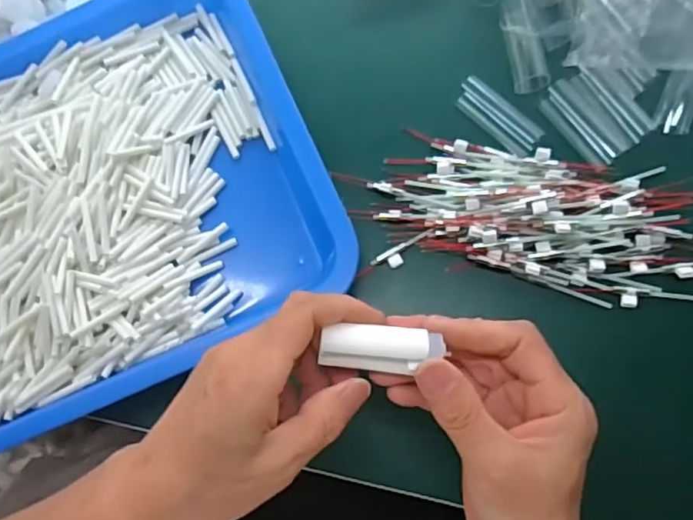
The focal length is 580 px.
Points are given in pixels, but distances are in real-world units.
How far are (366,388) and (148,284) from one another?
0.171 m

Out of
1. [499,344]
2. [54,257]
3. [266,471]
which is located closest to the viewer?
[266,471]

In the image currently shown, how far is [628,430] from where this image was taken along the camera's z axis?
55.4cm

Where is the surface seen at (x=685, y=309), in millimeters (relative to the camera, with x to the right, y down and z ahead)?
(285, 44, 523)

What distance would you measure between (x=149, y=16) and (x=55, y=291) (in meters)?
0.206

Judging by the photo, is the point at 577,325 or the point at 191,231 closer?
the point at 191,231

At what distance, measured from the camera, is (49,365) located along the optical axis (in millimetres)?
345

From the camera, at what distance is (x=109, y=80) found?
40.1 cm

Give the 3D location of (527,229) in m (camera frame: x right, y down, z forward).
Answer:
(0.107, -0.017, 0.365)

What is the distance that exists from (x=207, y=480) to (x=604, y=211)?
275mm

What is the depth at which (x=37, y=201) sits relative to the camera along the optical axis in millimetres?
365

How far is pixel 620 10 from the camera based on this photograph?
14.48 inches

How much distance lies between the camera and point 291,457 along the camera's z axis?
0.247 metres

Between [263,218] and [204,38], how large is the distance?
137mm

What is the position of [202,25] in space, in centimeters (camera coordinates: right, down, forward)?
(-10.3, -16.5, 41.6)

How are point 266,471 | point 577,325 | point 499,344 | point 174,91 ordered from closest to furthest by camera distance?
point 266,471 < point 499,344 < point 174,91 < point 577,325

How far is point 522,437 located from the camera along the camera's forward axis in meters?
0.264

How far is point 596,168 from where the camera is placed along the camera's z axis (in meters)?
0.376

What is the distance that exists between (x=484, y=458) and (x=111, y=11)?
37.6cm

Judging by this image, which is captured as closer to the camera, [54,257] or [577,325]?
[54,257]

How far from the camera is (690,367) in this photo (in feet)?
1.682

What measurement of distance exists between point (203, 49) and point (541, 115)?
0.232m

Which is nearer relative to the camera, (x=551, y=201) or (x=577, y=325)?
(x=551, y=201)
